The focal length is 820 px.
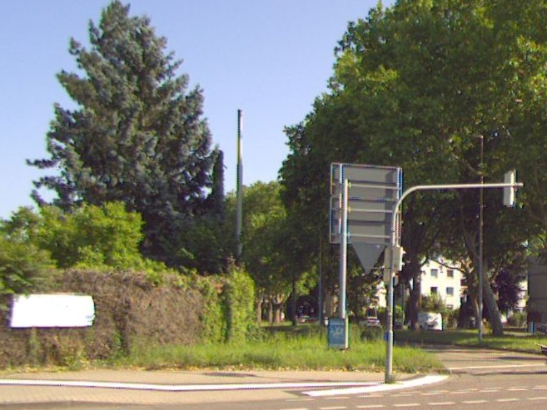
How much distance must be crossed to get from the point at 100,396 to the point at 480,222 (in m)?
38.9

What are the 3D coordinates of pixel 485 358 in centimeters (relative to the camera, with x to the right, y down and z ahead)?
(670, 466, 2523)

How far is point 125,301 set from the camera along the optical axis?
21.9m

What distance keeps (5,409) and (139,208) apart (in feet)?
90.3

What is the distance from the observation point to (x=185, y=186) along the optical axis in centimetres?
4061

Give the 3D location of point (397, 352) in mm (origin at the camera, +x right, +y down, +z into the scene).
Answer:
(3524, 4017, 23115)

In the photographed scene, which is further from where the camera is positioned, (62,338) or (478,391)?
(62,338)

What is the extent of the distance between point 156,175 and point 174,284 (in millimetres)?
14746

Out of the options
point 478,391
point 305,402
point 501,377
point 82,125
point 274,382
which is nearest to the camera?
point 305,402

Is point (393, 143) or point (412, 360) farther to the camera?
point (393, 143)

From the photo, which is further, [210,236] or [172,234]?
[172,234]

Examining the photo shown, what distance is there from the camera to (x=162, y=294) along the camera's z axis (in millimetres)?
23140

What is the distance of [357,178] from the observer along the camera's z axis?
2542 centimetres

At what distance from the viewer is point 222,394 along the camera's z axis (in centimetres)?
1508

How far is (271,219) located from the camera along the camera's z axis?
78.0 metres

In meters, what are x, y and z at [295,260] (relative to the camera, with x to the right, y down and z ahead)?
(2.29, 5.18, 80.18)

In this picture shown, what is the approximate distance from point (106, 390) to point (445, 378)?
7655mm

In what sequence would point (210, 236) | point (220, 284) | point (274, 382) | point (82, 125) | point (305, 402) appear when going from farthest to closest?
point (82, 125) → point (210, 236) → point (220, 284) → point (274, 382) → point (305, 402)

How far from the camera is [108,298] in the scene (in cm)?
2173

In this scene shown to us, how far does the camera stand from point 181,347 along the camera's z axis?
69.6 feet

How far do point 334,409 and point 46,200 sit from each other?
23.2 meters

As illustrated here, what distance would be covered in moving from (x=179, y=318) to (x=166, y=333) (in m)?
0.85

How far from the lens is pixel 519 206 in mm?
38370
